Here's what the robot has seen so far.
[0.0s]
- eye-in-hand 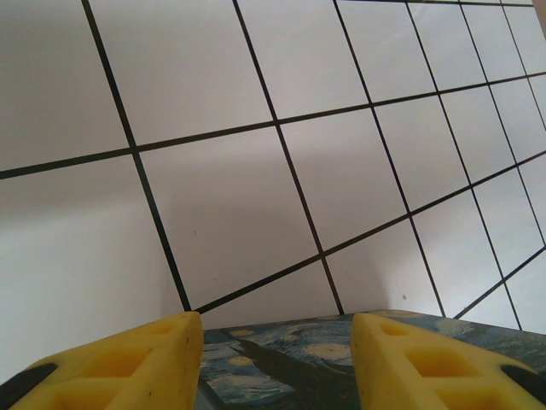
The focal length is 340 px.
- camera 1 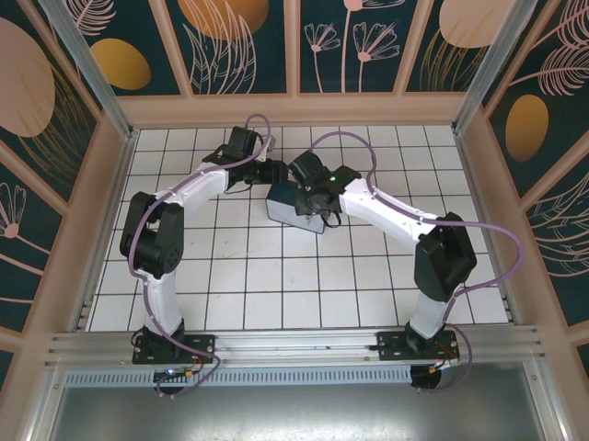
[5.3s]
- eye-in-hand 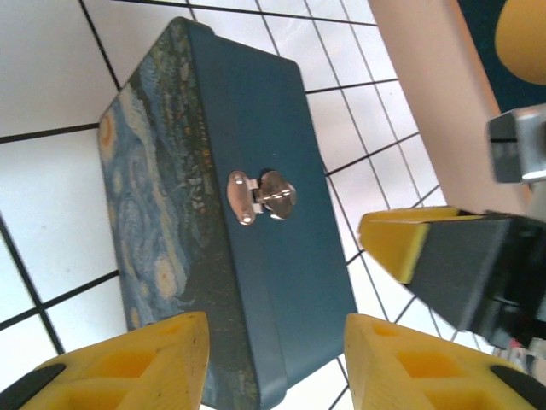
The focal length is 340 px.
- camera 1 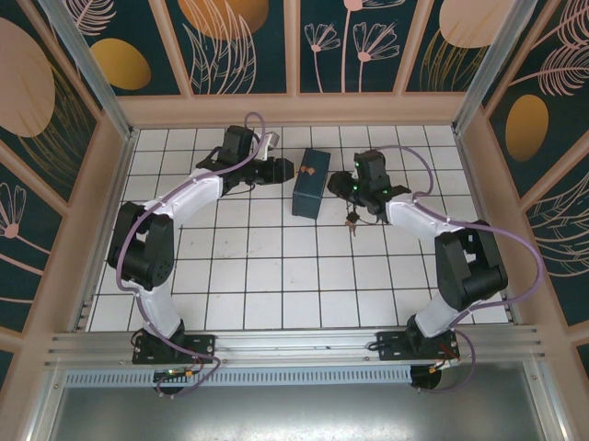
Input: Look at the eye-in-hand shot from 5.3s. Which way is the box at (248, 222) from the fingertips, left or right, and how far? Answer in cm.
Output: 1.1 cm left
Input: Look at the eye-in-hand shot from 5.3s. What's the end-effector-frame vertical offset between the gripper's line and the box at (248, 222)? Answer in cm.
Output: 0.5 cm up
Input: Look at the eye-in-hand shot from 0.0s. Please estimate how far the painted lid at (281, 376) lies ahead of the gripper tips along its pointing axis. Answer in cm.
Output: about 3.2 cm
